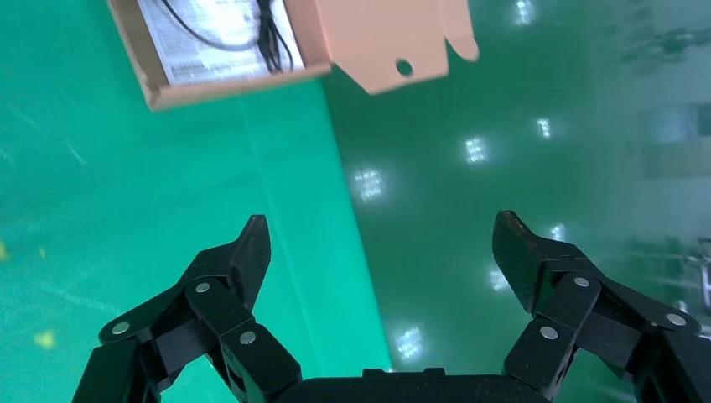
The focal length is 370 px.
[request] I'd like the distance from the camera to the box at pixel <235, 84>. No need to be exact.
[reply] It's 0.33 metres away.
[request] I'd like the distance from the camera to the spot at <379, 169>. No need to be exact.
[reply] It's 0.46 metres away.
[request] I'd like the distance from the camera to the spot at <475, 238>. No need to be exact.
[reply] It's 0.52 metres away.
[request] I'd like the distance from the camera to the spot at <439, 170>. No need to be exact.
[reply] It's 0.48 metres away.
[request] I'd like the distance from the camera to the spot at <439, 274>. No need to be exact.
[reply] It's 0.50 metres away.
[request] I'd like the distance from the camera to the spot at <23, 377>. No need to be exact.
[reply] It's 0.28 metres away.
